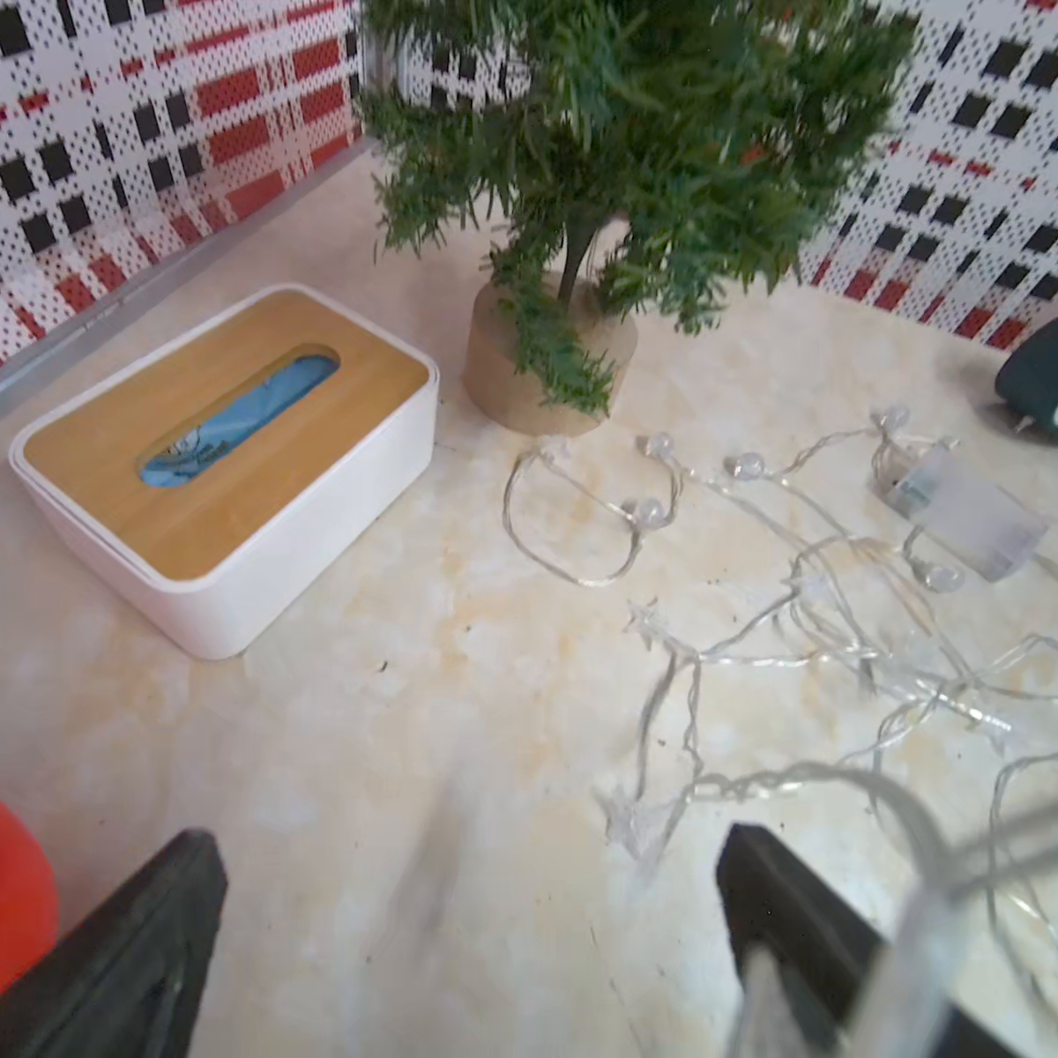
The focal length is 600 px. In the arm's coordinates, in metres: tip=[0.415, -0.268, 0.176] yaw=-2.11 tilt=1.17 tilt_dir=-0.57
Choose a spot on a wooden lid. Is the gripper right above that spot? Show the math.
Wooden lid: at (185, 526)
Spot straight below the gripper: (435, 972)
Gap right in the image ~ -0.111 m
Gap up in the image ~ 0.136 m
Image right, in the arm's axes = (cos(yaw), sin(yaw)) = (cos(-2.11), sin(-2.11)) = (-0.513, -0.858)
Image up, in the arm's axes = (-sin(yaw), cos(yaw)) = (0.858, -0.513)
Move = gap right * image right + gap up * image up = -0.111 * (-0.513, -0.858) + 0.136 * (0.858, -0.513) = (0.174, 0.025) m
New position = tip + move = (0.415, -0.268) + (0.174, 0.025) = (0.589, -0.243) m
Length of the move = sqrt(0.174**2 + 0.025**2) = 0.176 m
Lined up (within 0.02 m)? 0.176 >= 0.02, so no
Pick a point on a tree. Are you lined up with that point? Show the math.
Tree: at (696, 119)
Spot straight below the gripper: (435, 972)
Gap right in the image ~ 0.083 m
Gap up in the image ~ 0.223 m
Image right, in the arm's axes = (cos(yaw), sin(yaw)) = (cos(-2.11), sin(-2.11)) = (-0.513, -0.858)
Image up, in the arm's axes = (-sin(yaw), cos(yaw)) = (0.858, -0.513)
Move = gap right * image right + gap up * image up = 0.083 * (-0.513, -0.858) + 0.223 * (0.858, -0.513) = (0.149, -0.186) m
New position = tip + move = (0.415, -0.268) + (0.149, -0.186) = (0.564, -0.454) m
Length of the move = sqrt(0.149**2 + (-0.186)**2) = 0.238 m
Lined up (within 0.02 m)? 0.238 >= 0.02, so no
